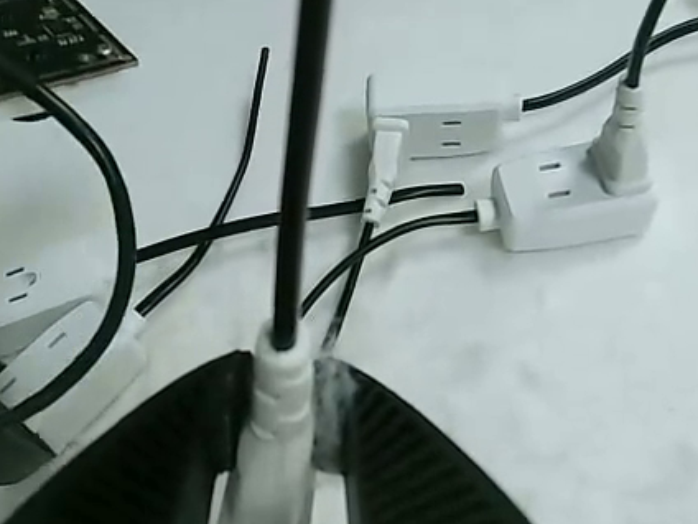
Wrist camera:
Tell me the distance from the viewpoint to the loose white plug seen at <269, 462>.
A: 0.121 m
B: 0.506 m
C: 1.037 m
D: 0.247 m
A
How far would I have to move to get from the loaded socket seen at <568, 208> to the bare-faced socket seen at <443, 132> in a straight line?
A: 0.096 m
B: 0.057 m
B
Compute the depth of the bare-faced socket seen at <443, 132> in camera coordinates.
A: 0.533 m
B: 0.994 m
C: 0.286 m
C
